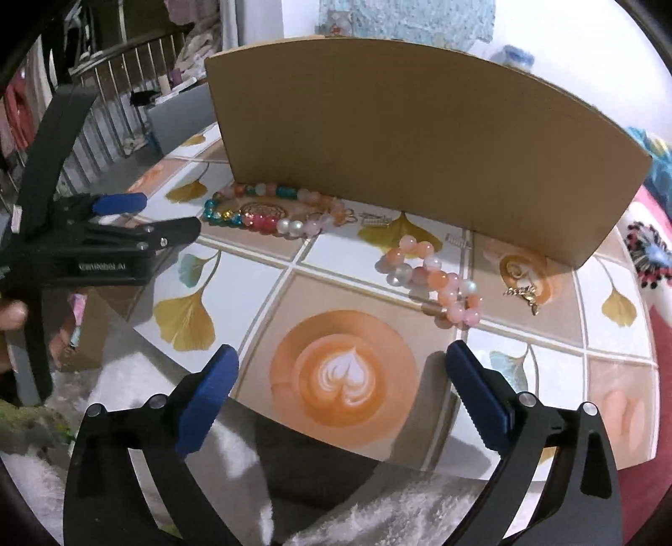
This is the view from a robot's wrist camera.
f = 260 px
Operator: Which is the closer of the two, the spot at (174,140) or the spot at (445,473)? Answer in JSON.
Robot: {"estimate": "spot at (445,473)"}
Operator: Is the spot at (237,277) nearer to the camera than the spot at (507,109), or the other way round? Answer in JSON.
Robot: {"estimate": "spot at (507,109)"}
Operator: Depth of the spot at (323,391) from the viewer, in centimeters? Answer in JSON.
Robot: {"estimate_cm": 10.6}
